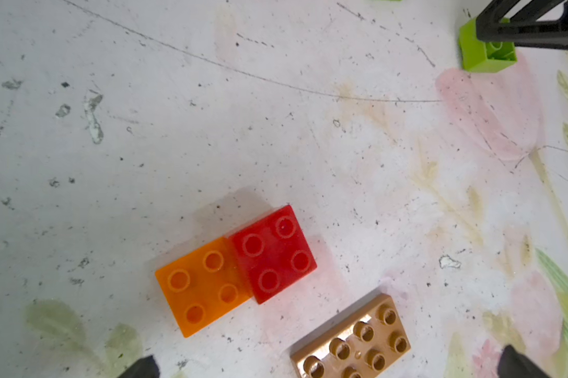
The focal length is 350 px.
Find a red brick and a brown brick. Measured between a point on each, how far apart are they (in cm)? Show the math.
Red brick: at (273, 254), depth ≈ 16.0 cm
Brown brick: at (357, 343), depth ≈ 19.2 cm
Offset across the image ≈ 6.6 cm
Depth offset = 19.2 - 16.0 = 3.2 cm
Total distance = √(offset across the image² + depth offset²) = √(6.6² + 3.2²) = 7.3 cm
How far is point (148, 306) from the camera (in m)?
0.162
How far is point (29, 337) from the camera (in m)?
0.143
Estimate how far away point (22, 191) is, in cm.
14.8
